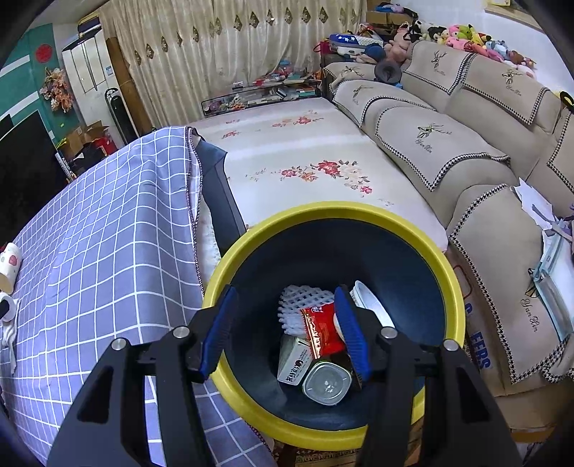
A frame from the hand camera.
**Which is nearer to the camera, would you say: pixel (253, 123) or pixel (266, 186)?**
pixel (266, 186)

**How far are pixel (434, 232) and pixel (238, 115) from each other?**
189.9 centimetres

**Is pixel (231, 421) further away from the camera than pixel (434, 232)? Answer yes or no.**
no

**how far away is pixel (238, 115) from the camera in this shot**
184.4 centimetres

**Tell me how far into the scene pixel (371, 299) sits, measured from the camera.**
25.5 centimetres

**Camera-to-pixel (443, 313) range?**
15.4 centimetres

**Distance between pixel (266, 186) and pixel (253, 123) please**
92.2 centimetres

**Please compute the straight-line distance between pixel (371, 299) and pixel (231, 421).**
21.0 centimetres

